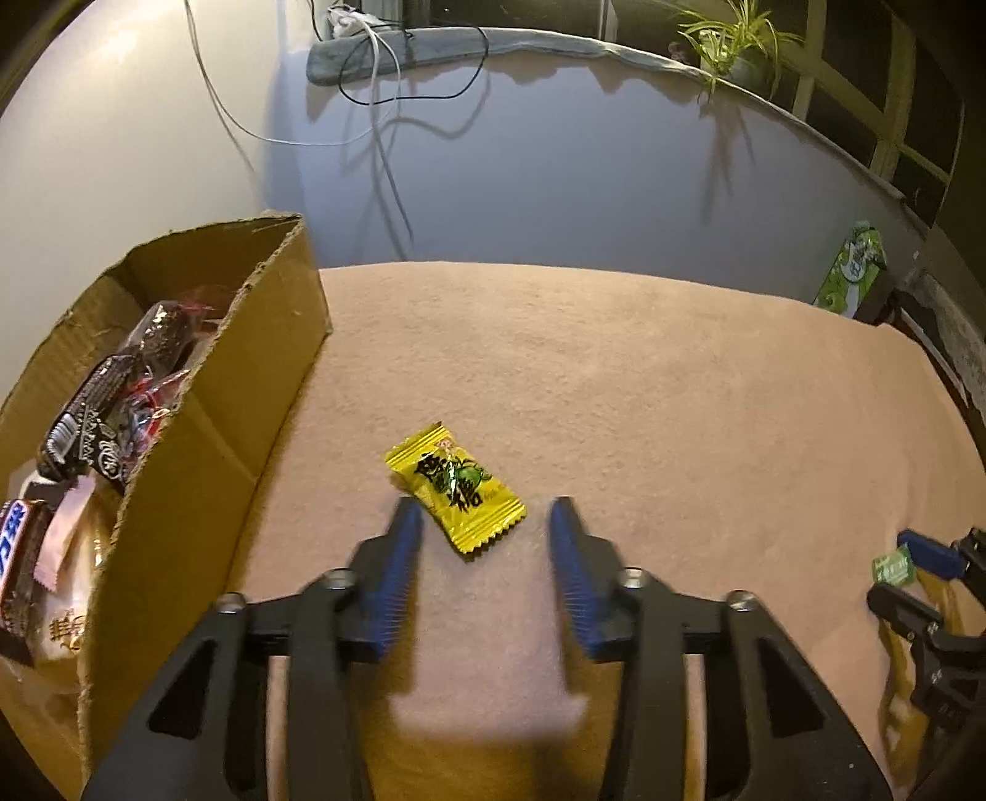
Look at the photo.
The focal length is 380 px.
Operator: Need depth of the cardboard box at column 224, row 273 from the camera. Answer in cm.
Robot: It's roughly 16.5 centimetres from the lens.
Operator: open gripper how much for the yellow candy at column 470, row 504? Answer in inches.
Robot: 0.9 inches or so.
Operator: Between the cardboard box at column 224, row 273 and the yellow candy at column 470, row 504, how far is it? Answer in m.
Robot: 0.182 metres or so.
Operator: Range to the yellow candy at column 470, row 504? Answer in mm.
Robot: It's 122 millimetres away.
